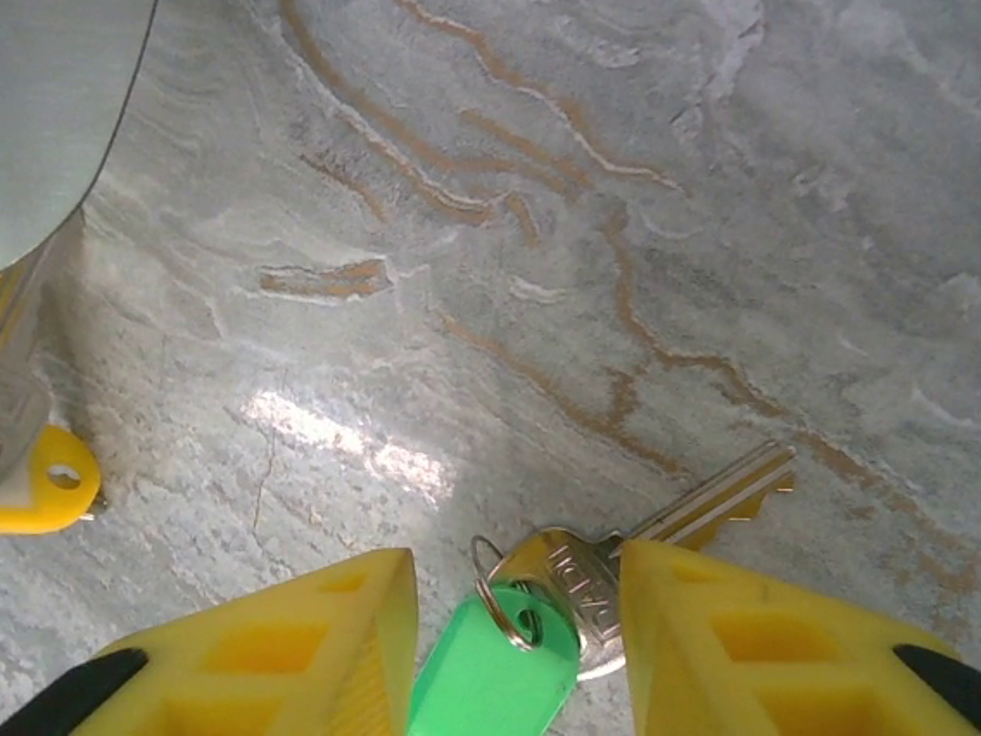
How far does the green-tagged key located at (496, 679) lie from the point of view of this shot? Measure in centimeters.
=> 10.9 cm.
From the jaws, how far left or right is the green-tagged key located at (496, 679)? Measure in centimeters.
=> Left: 0.4 cm.
Where is the green-tagged key located at (496, 679) vertically relative to where my hand is pointing, in the wrist camera image? Measure in centimeters.
=> Down: 2.8 cm.
